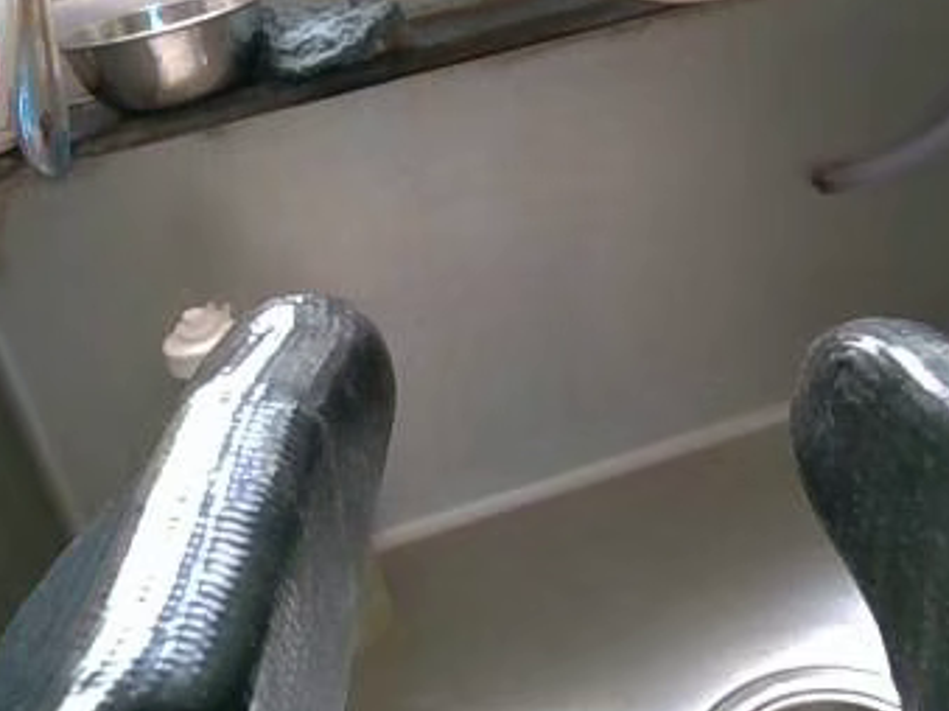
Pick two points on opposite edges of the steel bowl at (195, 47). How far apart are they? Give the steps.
True size ≈ 7.7 cm
Edge pixels: (77, 77), (259, 31)
Apparent size = √((259 − 77)² + (77 − 31)²) = 188 px
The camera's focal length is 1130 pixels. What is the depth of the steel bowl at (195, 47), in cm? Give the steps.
Distance = focal length × true size ÷ apparent size = 1130 × 7.7 ÷ 188 = 46.3 cm
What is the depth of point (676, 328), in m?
0.57
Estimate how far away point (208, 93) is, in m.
0.47
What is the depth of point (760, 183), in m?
0.55
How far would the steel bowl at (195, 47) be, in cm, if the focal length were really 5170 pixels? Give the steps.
Distance = focal length × true size ÷ apparent size = 5170 × 7.7 ÷ 188 = 211.8 cm
